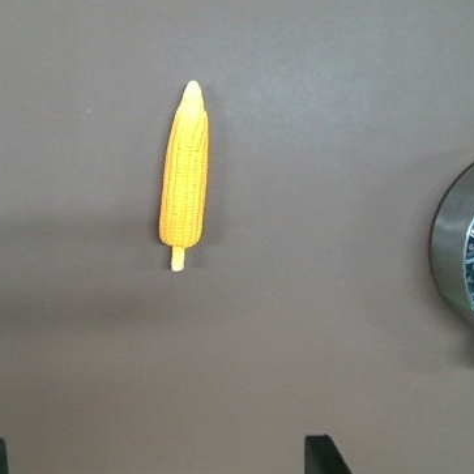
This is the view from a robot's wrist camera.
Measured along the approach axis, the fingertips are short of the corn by 40.4 cm.
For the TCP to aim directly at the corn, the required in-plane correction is 0.3 cm right and 6.5 cm up.
